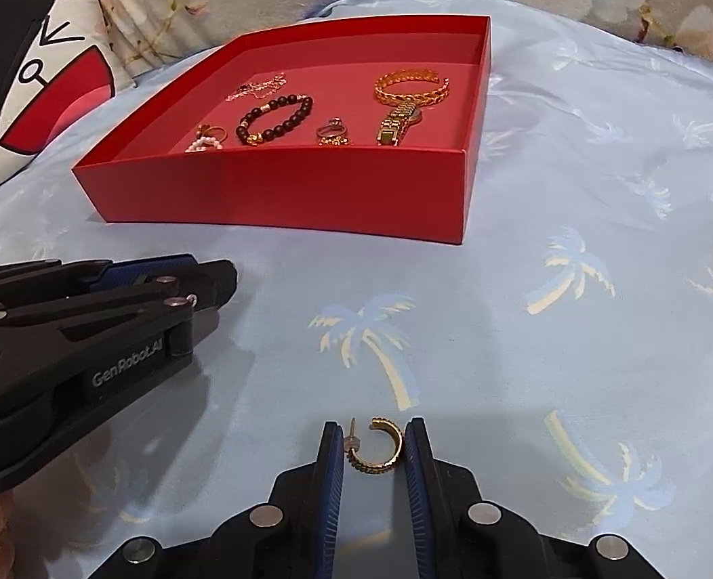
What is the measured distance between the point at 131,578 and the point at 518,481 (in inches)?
4.15

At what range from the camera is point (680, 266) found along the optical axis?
0.159 meters

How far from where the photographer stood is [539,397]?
5.01 inches

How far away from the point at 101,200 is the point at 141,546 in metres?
0.240

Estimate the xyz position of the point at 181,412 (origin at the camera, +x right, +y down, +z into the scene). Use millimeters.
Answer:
(-66, 44, 141)

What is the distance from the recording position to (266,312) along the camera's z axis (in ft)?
0.560

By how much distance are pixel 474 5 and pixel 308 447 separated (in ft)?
1.412

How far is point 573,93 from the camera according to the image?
0.274 meters

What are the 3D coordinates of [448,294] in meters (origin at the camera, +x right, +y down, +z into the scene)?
(0.036, 0.002, 0.165)

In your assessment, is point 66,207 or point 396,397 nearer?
point 396,397

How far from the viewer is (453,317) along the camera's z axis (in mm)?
156

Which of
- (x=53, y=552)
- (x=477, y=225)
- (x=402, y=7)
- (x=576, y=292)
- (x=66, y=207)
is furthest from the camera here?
(x=402, y=7)

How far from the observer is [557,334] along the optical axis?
0.473 feet

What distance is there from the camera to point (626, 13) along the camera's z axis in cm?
30.7

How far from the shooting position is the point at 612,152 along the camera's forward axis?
231mm

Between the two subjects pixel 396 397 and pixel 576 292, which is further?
pixel 576 292

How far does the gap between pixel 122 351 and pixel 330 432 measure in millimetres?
59

